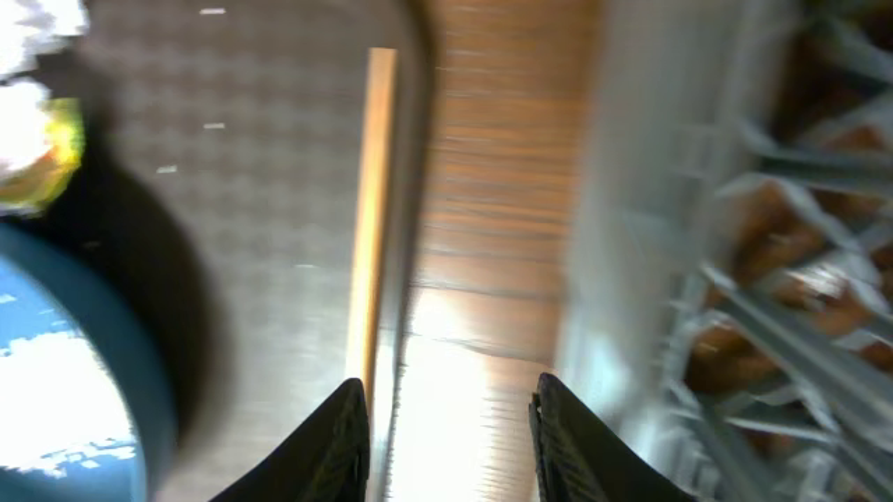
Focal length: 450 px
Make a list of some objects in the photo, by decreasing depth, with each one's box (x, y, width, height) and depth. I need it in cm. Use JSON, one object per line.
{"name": "blue bowl", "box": [0, 225, 176, 277], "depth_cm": 24.6}
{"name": "dark gray tray", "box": [20, 0, 410, 501], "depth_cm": 20.8}
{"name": "yellow and white wrapper", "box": [0, 99, 84, 116], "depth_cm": 19.5}
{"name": "gray dish rack", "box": [555, 0, 338, 502], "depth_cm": 16.5}

